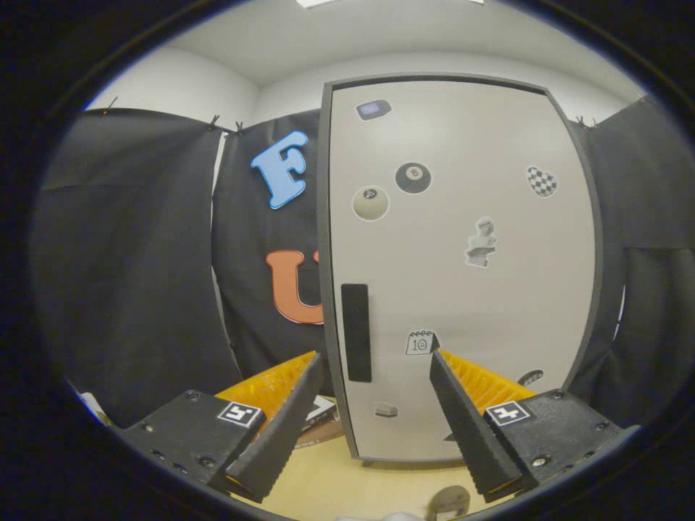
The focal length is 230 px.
(1) How much is the distance from the shoe cabinet at (459, 268) to the black vertical handle at (356, 332), in cm?
Solution: 16.4 centimetres
(2) depth of the shoe cabinet at (459, 268)
Measure in cm.
Solution: 26.0 centimetres
(3) Please determine whether the point at (484, 198) is closer to the camera than the point at (339, 102).
Solution: Yep
(4) The point at (415, 284): more than 50 centimetres from the lens or not?
Solution: Nope
(5) i need the depth for the black vertical handle at (356, 332)
Measure in cm.
Solution: 30.0 centimetres
